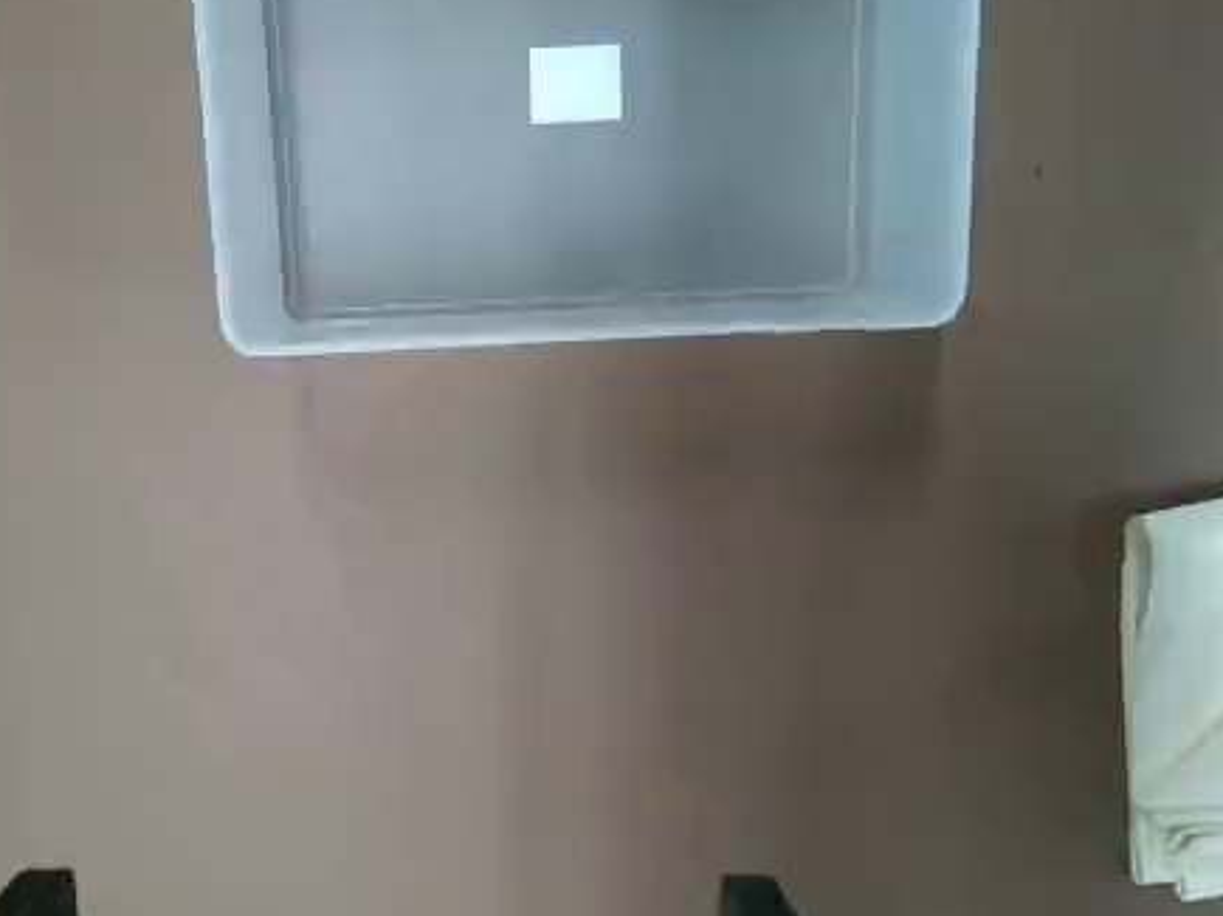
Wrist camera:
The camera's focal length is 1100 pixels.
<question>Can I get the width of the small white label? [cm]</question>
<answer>Approx. 4.5 centimetres</answer>
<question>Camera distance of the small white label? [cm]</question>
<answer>Approx. 54.5 centimetres</answer>
